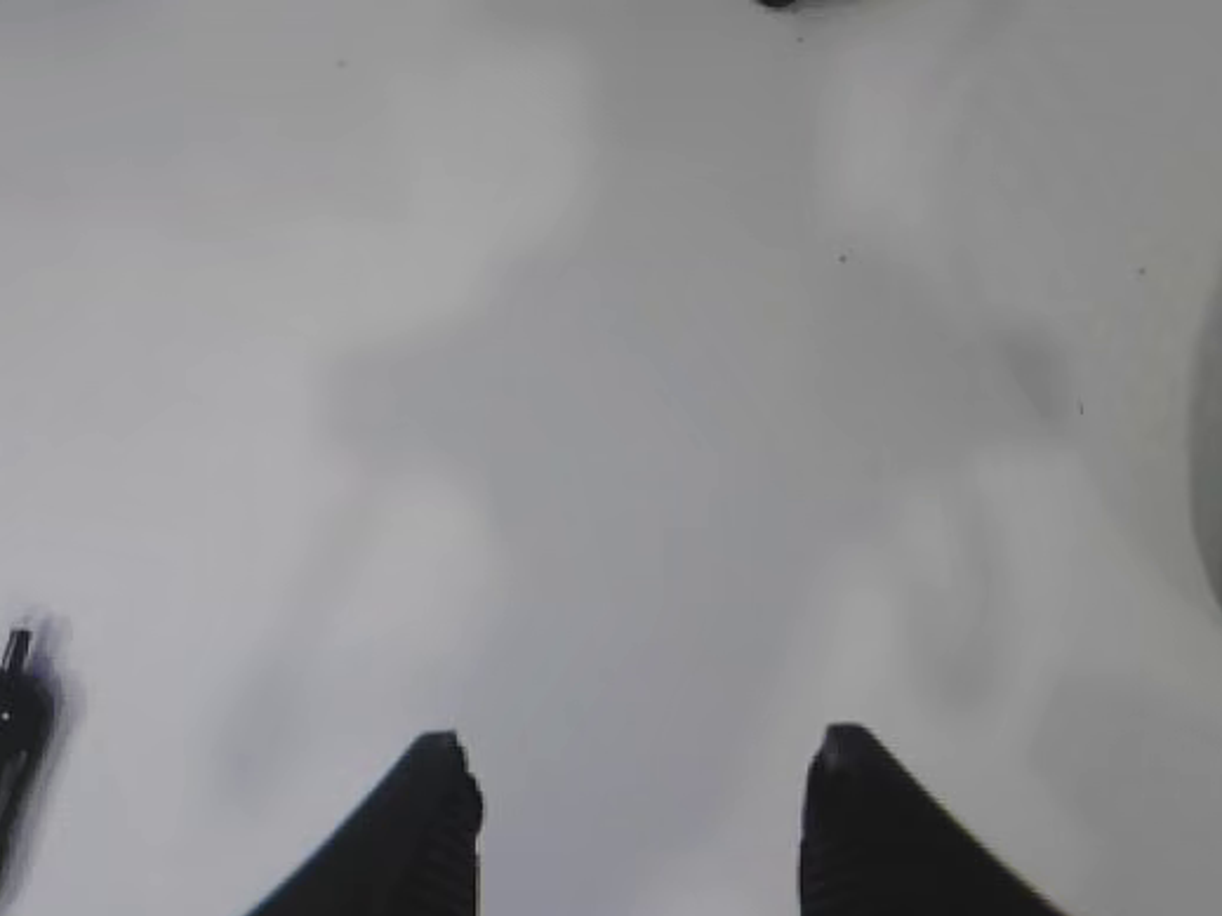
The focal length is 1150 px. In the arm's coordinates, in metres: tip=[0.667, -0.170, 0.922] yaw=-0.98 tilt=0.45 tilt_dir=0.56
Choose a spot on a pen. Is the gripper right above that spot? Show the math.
Pen: pixel (5, 731)
Where the gripper would land: (610, 648)
Offset right in the picture ≈ -0.124 m
Offset up in the picture ≈ -0.014 m
Picture right, in the arm's axes = (cos(yaw), sin(yaw)) = (cos(-0.98), sin(-0.98)) = (0.557, -0.830)
Picture up, in the arm's axes = (-sin(yaw), cos(yaw)) = (0.830, 0.557)
Move = offset right · picture right + offset up · picture up = -0.124 · (0.557, -0.830) + (-0.014) · (0.830, 0.557) = (-0.081, 0.095) m
New position = tip + move = (0.667, -0.170) + (-0.081, 0.095) = (0.586, -0.075) m
Length of the move = √((-0.081)² + 0.095²) = 0.125 m
Lined up (within 0.02 m)? 0.125 ≥ 0.02, so no
